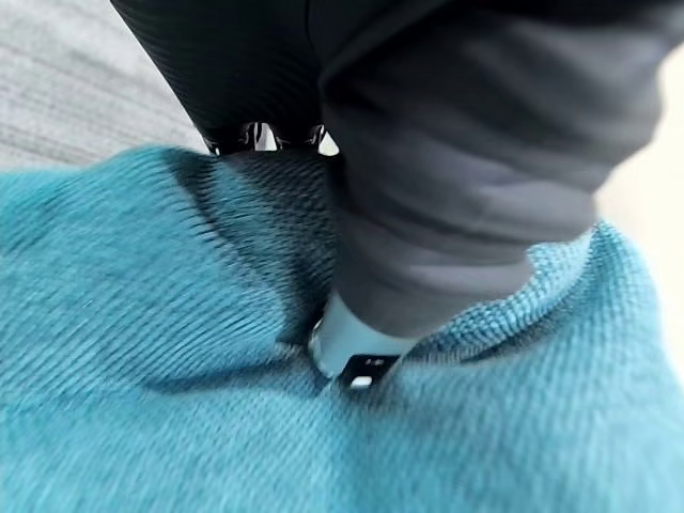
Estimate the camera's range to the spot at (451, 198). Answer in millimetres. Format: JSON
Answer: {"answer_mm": 68}
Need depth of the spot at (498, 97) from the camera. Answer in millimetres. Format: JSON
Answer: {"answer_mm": 58}
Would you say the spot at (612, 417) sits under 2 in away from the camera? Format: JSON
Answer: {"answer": false}
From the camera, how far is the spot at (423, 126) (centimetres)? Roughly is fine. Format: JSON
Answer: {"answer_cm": 7}
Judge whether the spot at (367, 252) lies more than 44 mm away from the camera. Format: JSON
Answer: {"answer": true}
